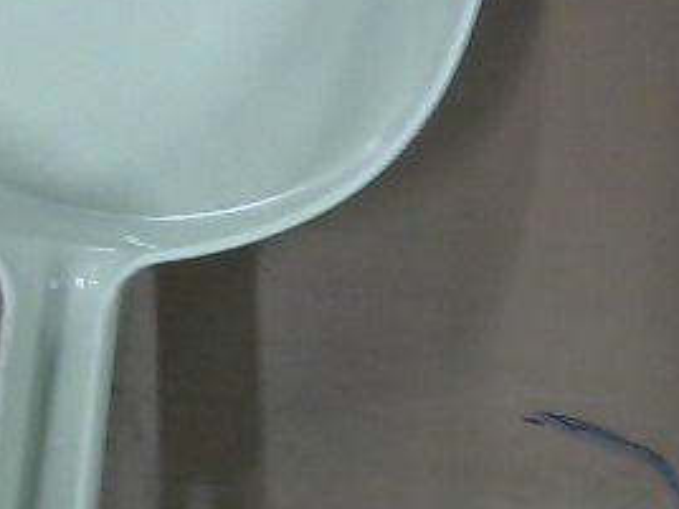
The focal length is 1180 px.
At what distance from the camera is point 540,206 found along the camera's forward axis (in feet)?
1.25

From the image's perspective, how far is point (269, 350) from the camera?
0.38 metres

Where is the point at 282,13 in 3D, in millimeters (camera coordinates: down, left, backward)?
(-76, 18, -384)

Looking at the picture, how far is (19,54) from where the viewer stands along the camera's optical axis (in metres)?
0.39

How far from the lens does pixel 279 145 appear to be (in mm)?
382

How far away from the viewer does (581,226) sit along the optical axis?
0.38 metres

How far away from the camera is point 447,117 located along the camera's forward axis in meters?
0.38

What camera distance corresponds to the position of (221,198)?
0.38 m

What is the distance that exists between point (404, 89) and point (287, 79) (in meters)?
0.04

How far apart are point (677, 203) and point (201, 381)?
6.47 inches

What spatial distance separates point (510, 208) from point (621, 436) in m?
0.08

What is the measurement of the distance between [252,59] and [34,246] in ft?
0.31

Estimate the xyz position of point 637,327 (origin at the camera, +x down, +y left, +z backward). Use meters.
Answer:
(0.024, -0.096, -0.378)

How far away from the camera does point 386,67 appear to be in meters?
0.38

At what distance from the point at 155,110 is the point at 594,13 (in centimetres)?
14.4

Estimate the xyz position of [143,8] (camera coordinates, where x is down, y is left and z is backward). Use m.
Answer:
(-0.078, 0.063, -0.387)

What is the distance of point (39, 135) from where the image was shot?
387 millimetres

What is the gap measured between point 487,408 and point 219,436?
0.09m
